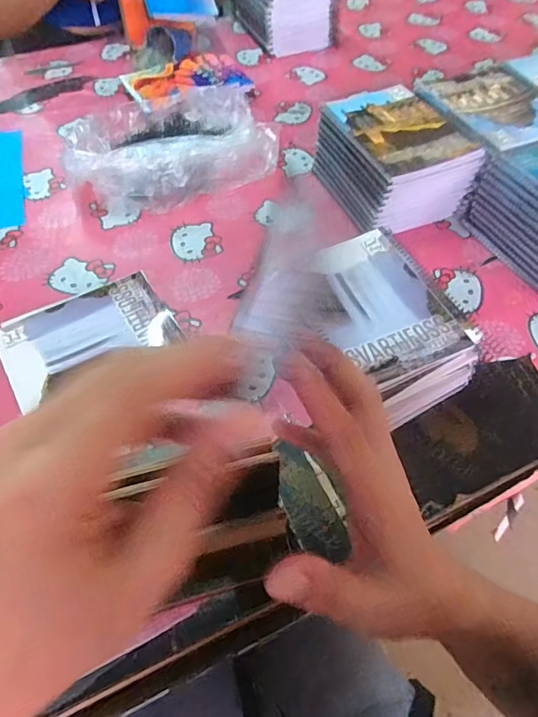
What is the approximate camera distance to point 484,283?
0.656 meters

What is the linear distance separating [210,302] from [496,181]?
43.3cm

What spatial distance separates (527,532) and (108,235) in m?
1.295

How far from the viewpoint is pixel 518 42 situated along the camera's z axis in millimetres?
1110

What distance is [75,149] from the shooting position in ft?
2.354

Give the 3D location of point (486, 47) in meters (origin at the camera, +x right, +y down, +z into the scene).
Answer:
(0.514, -0.735, 1.091)

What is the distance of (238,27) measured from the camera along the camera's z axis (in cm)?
113.3

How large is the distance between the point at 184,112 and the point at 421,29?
701mm

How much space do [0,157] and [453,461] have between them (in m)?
0.898

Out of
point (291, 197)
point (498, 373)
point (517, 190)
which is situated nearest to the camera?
point (498, 373)

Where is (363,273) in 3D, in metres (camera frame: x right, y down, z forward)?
(0.113, -0.101, 0.551)

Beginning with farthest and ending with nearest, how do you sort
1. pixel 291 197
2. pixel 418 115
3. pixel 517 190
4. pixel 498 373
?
1. pixel 291 197
2. pixel 418 115
3. pixel 517 190
4. pixel 498 373

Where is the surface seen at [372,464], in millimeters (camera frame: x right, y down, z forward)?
(50, 51, 222)

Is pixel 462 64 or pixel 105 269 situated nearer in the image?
pixel 105 269

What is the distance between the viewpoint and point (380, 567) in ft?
0.689

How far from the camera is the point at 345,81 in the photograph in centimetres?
98.6

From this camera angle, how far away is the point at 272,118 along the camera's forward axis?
91.1cm

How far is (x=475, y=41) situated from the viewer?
1.103 metres

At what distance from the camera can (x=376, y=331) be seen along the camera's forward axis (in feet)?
1.654

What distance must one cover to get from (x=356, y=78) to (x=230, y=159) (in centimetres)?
43.1

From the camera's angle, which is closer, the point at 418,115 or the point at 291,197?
the point at 418,115

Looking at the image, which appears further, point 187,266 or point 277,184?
point 277,184

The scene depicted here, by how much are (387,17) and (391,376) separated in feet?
3.796
